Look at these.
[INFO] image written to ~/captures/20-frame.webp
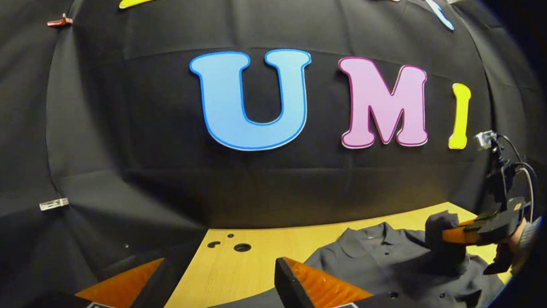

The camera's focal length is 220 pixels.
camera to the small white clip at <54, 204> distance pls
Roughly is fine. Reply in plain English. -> The distance between the lens and the small white clip at <54, 204> is 349 millimetres.
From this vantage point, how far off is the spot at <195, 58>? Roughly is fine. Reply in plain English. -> Seen from the camera, the spot at <195, 58> lies at a depth of 516 millimetres.
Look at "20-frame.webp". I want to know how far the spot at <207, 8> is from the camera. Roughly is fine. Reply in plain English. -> The distance between the lens and the spot at <207, 8> is 483 millimetres.
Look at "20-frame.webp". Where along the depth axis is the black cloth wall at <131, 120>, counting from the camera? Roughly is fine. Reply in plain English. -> The distance between the lens and the black cloth wall at <131, 120> is 539 millimetres.
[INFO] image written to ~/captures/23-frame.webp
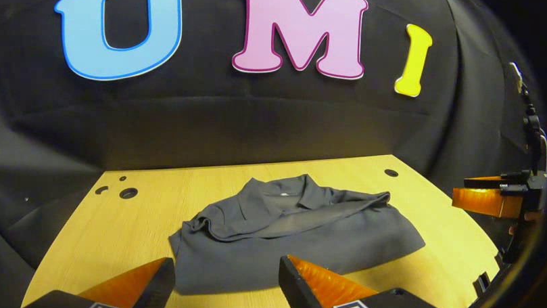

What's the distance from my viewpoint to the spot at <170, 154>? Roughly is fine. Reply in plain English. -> In this image, the depth of the spot at <170, 154> is roughly 566 millimetres.
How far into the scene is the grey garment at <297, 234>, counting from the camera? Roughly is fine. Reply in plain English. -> Looking through the camera, the grey garment at <297, 234> is about 406 millimetres away.
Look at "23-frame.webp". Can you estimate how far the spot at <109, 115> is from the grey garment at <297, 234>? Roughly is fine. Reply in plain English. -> The real-world distance between the grey garment at <297, 234> and the spot at <109, 115> is approximately 547 millimetres.
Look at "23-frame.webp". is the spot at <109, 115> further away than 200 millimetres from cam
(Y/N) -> Y
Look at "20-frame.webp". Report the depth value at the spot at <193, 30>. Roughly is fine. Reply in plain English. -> Relative to the camera, the spot at <193, 30> sits at a depth of 496 millimetres.
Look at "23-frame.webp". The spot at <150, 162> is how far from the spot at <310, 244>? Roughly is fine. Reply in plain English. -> The distance from the spot at <310, 244> to the spot at <150, 162> is 507 millimetres.
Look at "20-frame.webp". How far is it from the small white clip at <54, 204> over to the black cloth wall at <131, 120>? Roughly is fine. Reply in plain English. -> The segment joining the small white clip at <54, 204> and the black cloth wall at <131, 120> has a length of 382 millimetres.
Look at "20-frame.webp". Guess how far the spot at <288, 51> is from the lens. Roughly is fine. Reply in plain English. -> From where the picture was taken, the spot at <288, 51> is about 551 millimetres away.
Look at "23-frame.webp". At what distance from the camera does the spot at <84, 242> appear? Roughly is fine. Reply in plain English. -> The spot at <84, 242> has a depth from the camera of 286 millimetres.
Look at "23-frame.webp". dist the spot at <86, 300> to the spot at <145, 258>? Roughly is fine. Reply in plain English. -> The straight-line distance between the spot at <86, 300> and the spot at <145, 258> is 317 millimetres.
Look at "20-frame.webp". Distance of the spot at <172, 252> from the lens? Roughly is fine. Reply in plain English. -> The depth of the spot at <172, 252> is 654 millimetres.
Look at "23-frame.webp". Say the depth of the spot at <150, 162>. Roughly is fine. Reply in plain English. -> The distance from the camera to the spot at <150, 162> is 566 millimetres.
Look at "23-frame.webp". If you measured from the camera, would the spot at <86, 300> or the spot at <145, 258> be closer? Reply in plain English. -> Weighing the spot at <86, 300> against the spot at <145, 258> for camera distance, the nearer is the spot at <86, 300>.
